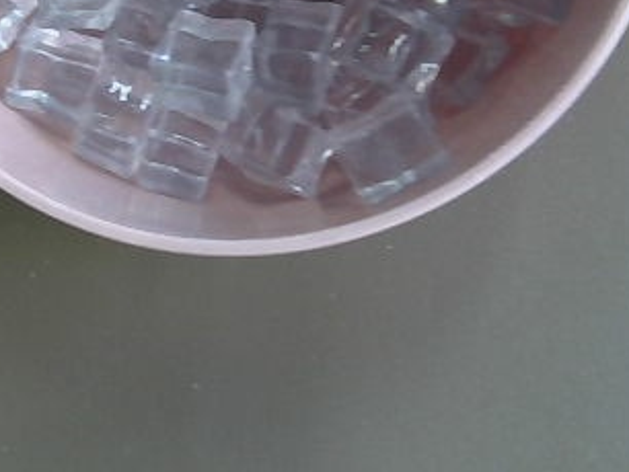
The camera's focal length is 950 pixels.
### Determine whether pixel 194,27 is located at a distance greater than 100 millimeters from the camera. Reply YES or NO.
YES.

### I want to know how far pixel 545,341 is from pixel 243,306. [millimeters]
Roughly 95 millimeters in a straight line.

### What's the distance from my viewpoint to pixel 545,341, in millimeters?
Its depth is about 309 millimeters.

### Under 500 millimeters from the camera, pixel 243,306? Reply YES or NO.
YES.

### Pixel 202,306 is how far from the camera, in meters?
Roughly 0.306 meters from the viewpoint.

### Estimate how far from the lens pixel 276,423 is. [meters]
It's about 0.305 meters away.

